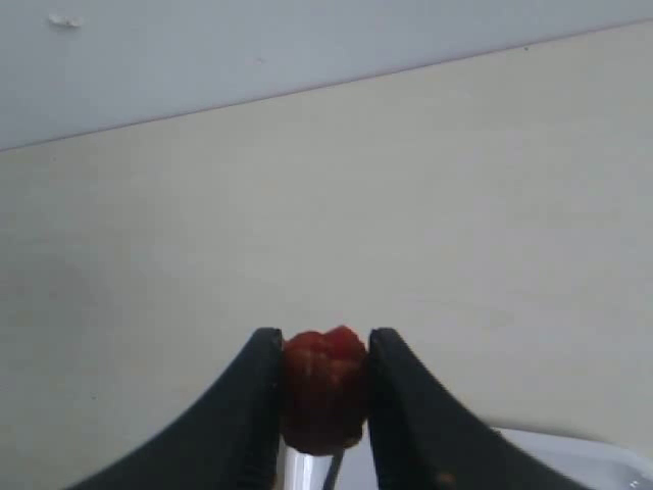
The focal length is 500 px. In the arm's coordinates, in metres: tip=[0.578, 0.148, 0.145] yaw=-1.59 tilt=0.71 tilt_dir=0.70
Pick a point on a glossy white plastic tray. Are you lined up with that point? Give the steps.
Glossy white plastic tray: at (604, 467)
Where the gripper would land, going straight down: (322, 358)
Offset right in the picture ~ 0.055 m
Offset up in the picture ~ -0.057 m
Picture right, in the arm's axes = (cos(yaw), sin(yaw)) = (cos(-1.59), sin(-1.59)) = (-0.019, -1.000)
Picture up, in the arm's axes = (-sin(yaw), cos(yaw)) = (1.000, -0.019)
Move = offset right * picture right + offset up * picture up = 0.055 * (-0.019, -1.000) + (-0.057) * (1.000, -0.019) = (-0.058, -0.054) m
Target = tip + move = (0.578, 0.148) + (-0.058, -0.054) = (0.520, 0.094) m
Length of the move = sqrt((-0.058)**2 + (-0.054)**2) = 0.079 m
Lined up (within 0.02 m)? 0.079 >= 0.02, so no
